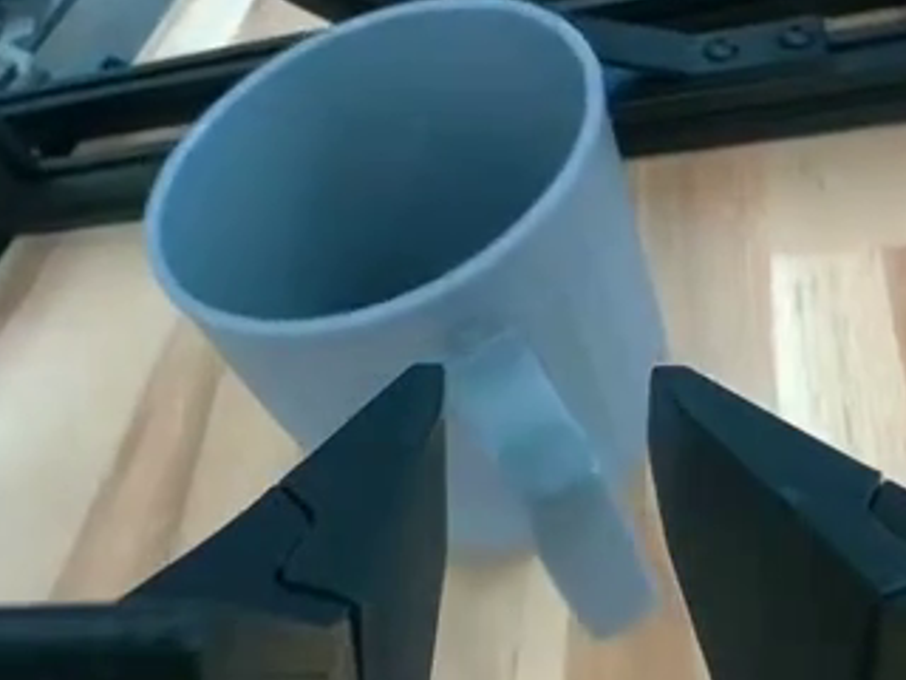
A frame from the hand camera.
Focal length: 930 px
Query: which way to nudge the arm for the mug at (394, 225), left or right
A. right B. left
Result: B. left
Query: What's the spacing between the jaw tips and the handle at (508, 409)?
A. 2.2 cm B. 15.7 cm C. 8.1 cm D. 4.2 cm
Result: A. 2.2 cm
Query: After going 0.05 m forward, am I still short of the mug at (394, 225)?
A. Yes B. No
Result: A. Yes
